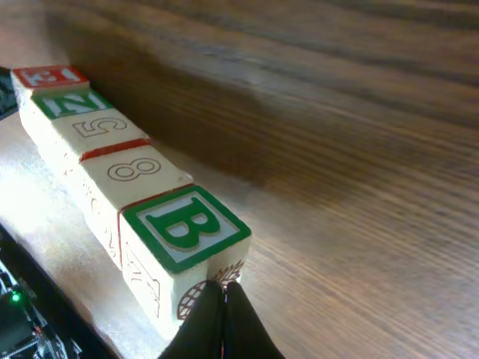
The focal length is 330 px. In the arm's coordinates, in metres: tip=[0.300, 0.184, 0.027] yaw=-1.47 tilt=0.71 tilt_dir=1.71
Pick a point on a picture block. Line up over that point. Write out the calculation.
Picture block: pixel (185, 235)
Going straight down, the gripper lands at: (284, 240)
Gap right in the image ≈ -0.011 m
Gap up in the image ≈ 0.017 m
Image right, in the arm's axes = (cos(yaw), sin(yaw)) = (cos(-1.47), sin(-1.47)) = (0.101, -0.995)
Image up, in the arm's axes = (-sin(yaw), cos(yaw)) = (0.995, 0.101)
Move = gap right × image right + gap up × image up = -0.011 × (0.101, -0.995) + 0.017 × (0.995, 0.101) = (0.016, 0.013) m
Target = tip + move = (0.300, 0.184) + (0.016, 0.013) = (0.316, 0.197) m
Distance to move = √(0.016² + 0.013²) = 0.021 m
Lined up before the move (within 0.02 m)? 0.021 ≥ 0.02, so no
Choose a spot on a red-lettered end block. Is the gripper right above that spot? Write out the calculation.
Red-lettered end block: pixel (49, 76)
Going straight down, the gripper lands at: (284, 240)
Gap right in the image ≈ -0.131 m
Gap up in the image ≈ 0.047 m
Image right, in the arm's axes = (cos(yaw), sin(yaw)) = (cos(-1.47), sin(-1.47)) = (0.101, -0.995)
Image up, in the arm's axes = (-sin(yaw), cos(yaw)) = (0.995, 0.101)
Move = gap right × image right + gap up × image up = -0.131 × (0.101, -0.995) + 0.047 × (0.995, 0.101) = (0.034, 0.135) m
Target = tip + move = (0.300, 0.184) + (0.034, 0.135) = (0.334, 0.319) m
Distance to move = √(0.034² + 0.135²) = 0.139 m
Lined up (within 0.02 m)? 0.139 ≥ 0.02, so no
